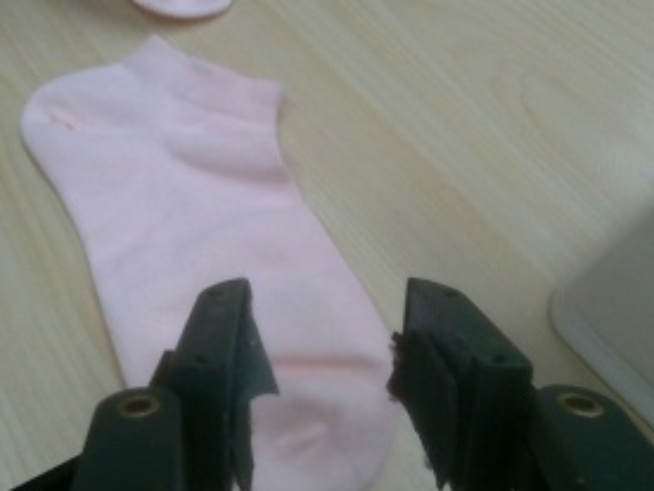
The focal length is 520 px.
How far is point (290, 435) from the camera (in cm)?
15.5
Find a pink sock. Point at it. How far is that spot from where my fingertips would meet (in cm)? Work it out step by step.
Where the fingertips would meet: at (319, 314), depth ≈ 11.2 cm
Pink sock: at (148, 129), depth ≈ 20.7 cm
Forward = object depth − fingertip depth = 20.7 − 11.2 = 9.5 cm
Right of the fingertips ≈ -6.1 cm
Down from the fingertips ≈ -6.9 cm
Straight-line distance = √(forward² + right² + down²) = √(9.5² + (-6.1)² + (-6.9)²) = 13.2 cm
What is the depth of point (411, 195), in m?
0.20
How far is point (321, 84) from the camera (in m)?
0.22
